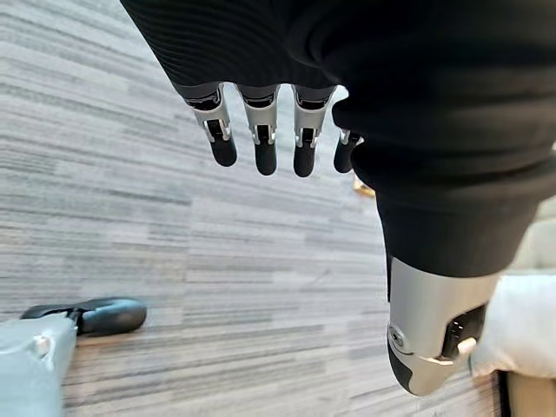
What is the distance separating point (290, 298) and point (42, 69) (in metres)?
0.71

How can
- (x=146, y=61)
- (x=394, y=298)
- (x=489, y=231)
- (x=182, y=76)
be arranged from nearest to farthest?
(x=489, y=231), (x=394, y=298), (x=182, y=76), (x=146, y=61)

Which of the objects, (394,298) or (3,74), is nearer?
(394,298)

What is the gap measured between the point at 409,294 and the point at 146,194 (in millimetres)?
601

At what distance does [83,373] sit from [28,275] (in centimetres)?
19.5

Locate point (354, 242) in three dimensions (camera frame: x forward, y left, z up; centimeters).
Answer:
(84.2, -22.1, -5.9)

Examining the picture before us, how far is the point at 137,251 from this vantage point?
54.5cm

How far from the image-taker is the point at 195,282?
59.1cm

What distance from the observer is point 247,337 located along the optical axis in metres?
0.63

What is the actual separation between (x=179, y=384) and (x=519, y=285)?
44.85 inches

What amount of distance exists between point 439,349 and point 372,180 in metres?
0.04

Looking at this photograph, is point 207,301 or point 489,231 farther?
point 207,301

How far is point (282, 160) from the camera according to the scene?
2.456 ft

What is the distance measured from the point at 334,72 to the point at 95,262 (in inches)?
23.22

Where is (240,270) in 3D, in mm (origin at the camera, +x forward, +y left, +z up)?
(644, 103, -111)

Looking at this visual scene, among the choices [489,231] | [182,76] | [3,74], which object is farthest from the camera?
[3,74]

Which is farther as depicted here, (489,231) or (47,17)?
(47,17)

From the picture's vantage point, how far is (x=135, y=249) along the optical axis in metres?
0.54

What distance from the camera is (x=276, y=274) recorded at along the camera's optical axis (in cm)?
69.2

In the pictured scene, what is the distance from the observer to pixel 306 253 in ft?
2.45

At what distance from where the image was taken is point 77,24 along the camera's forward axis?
22.07 inches

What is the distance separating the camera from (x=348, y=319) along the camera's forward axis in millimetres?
791

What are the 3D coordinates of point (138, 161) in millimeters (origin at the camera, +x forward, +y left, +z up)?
(573, 304, 131)
